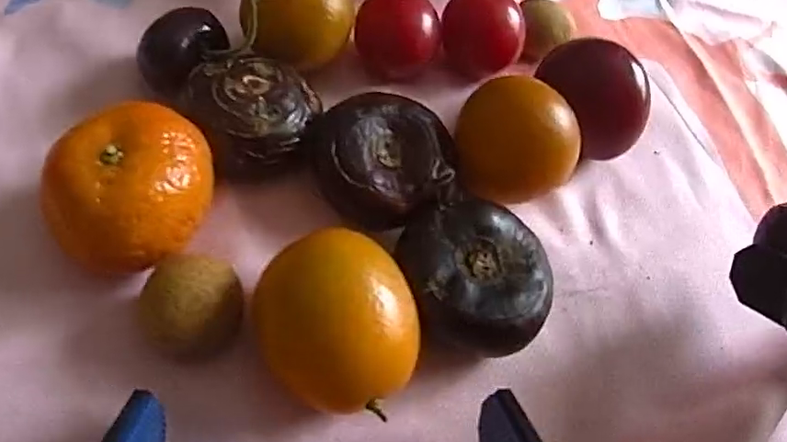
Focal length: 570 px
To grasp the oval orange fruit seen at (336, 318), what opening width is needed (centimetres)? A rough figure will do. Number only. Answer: 3
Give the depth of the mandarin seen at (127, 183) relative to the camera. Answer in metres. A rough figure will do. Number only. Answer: 0.12
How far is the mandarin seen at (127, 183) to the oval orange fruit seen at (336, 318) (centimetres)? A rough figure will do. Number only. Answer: 6
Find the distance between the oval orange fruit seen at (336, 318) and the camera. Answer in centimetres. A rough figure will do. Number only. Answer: 11
